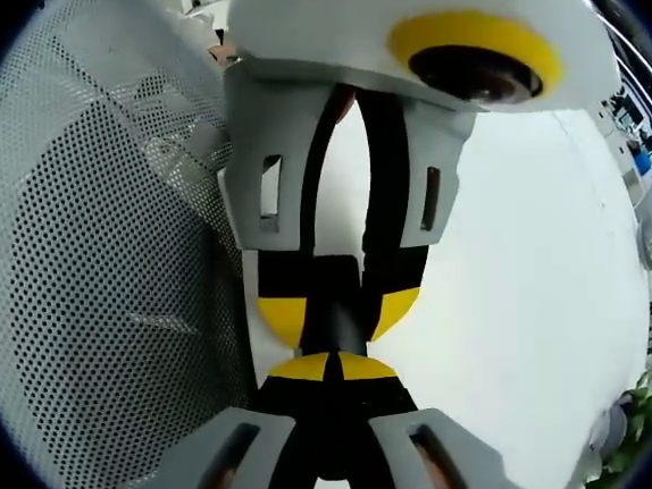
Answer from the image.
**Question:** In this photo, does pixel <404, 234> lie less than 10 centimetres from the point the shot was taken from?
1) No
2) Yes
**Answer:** 2

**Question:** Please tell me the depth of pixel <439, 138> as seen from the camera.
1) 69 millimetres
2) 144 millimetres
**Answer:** 1

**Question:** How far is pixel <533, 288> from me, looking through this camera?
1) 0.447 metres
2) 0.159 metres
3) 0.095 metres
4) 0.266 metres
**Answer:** 2

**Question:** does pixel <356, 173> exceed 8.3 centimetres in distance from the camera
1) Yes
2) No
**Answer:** 1

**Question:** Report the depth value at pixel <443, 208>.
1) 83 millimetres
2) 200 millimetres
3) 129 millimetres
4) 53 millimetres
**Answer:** 1

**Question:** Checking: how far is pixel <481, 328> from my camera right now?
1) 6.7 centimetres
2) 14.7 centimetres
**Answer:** 2

